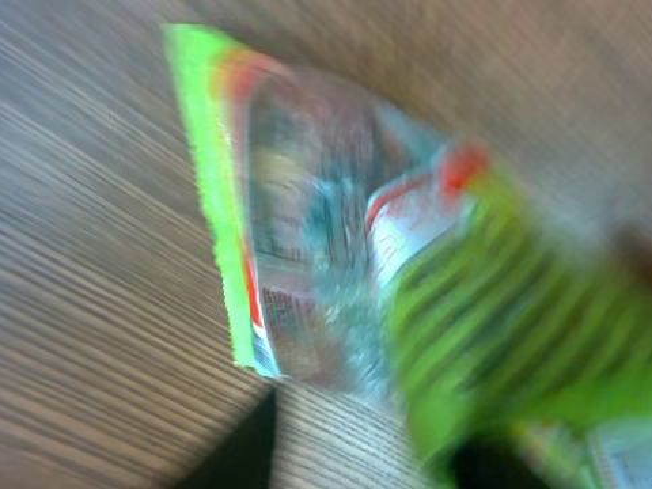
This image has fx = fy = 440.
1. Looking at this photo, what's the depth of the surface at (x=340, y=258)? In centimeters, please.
Roughly 17.2 cm.
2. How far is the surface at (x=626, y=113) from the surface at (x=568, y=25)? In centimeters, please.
Roughly 3.9 cm.
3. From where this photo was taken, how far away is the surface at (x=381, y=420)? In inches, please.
Roughly 8.9 in.
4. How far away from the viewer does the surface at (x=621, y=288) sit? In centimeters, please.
Roughly 17.5 cm.
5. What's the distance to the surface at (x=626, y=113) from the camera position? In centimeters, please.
Roughly 14.5 cm.
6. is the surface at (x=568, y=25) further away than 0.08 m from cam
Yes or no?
Yes.
